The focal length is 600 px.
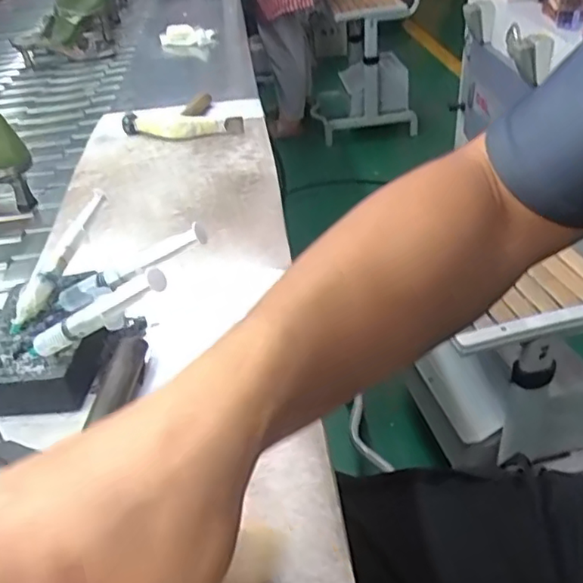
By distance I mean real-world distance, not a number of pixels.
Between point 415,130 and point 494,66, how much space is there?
81.1 centimetres

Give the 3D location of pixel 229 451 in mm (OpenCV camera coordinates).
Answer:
(-21, 55, 206)

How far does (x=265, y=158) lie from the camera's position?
29.78 inches

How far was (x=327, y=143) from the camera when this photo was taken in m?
2.535

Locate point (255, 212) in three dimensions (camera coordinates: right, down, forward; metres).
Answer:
(-0.039, -0.085, 0.646)

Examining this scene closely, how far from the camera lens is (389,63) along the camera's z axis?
8.371ft

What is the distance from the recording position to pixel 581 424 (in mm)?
1088

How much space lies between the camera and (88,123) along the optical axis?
1.095 m

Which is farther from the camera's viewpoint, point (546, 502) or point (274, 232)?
point (274, 232)

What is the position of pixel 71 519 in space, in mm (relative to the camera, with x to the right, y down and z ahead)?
(-67, 69, 179)

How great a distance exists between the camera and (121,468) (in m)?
0.191

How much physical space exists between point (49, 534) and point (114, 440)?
0.036m

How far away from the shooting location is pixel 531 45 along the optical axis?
55.21 inches

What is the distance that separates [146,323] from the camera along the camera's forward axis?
1.602 ft

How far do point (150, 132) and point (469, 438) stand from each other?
719 millimetres

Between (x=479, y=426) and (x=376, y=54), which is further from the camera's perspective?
(x=376, y=54)

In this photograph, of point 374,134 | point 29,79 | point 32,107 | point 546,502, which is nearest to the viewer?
point 546,502

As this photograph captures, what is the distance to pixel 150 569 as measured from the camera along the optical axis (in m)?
0.182

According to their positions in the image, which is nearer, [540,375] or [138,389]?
[138,389]

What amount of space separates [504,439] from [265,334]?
89.2 cm

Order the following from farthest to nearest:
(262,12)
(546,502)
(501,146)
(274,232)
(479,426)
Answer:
(262,12), (479,426), (274,232), (546,502), (501,146)

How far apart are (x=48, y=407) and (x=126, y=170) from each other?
39.6cm

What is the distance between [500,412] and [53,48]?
4.407ft
